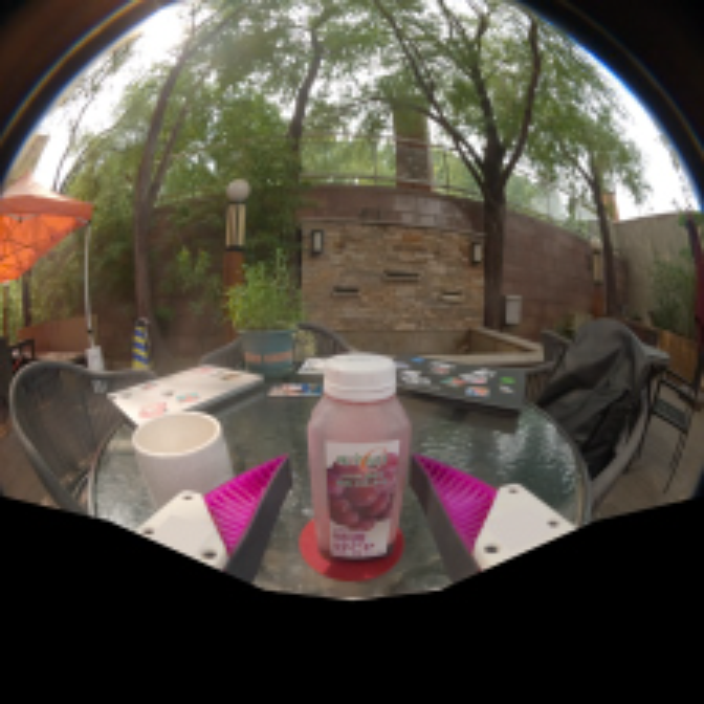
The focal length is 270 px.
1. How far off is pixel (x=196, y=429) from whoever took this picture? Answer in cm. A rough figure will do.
22 cm
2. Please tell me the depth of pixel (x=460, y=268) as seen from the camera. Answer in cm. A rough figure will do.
326 cm
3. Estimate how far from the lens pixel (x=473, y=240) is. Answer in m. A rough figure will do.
3.18 m
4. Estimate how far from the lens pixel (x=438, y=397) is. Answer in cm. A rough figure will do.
49 cm
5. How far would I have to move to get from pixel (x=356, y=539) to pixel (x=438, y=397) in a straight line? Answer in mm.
376 mm
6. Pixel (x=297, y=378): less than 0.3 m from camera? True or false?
false
